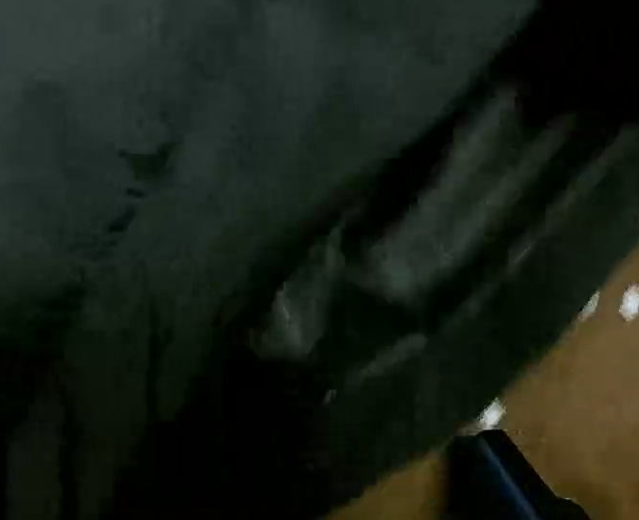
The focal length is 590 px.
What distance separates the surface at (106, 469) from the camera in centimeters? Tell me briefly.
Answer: Around 9.4 cm.
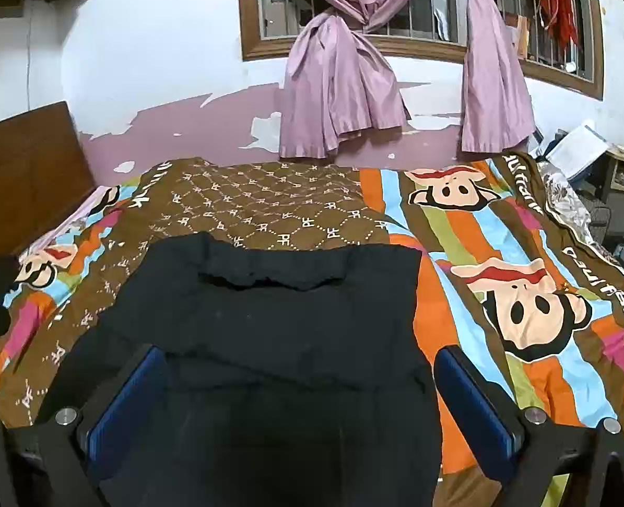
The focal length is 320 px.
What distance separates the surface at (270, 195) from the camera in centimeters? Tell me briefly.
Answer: Around 99.6 cm.
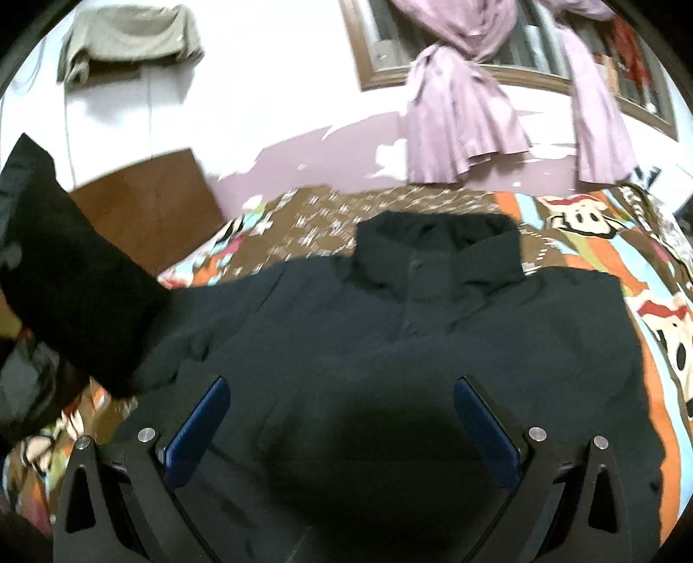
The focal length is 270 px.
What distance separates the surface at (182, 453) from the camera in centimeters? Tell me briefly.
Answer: Around 6.2 cm.
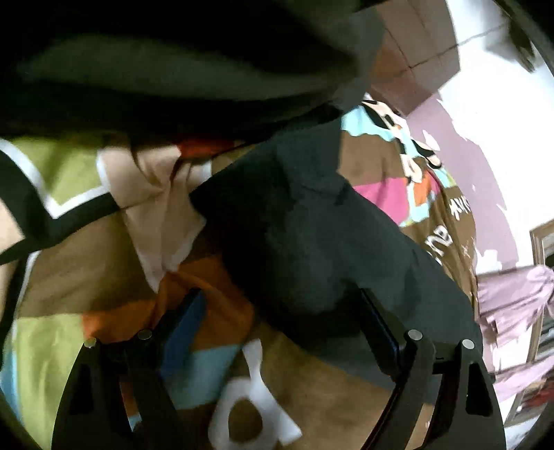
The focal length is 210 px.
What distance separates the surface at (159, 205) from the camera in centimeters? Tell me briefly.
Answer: Around 10.6 cm.
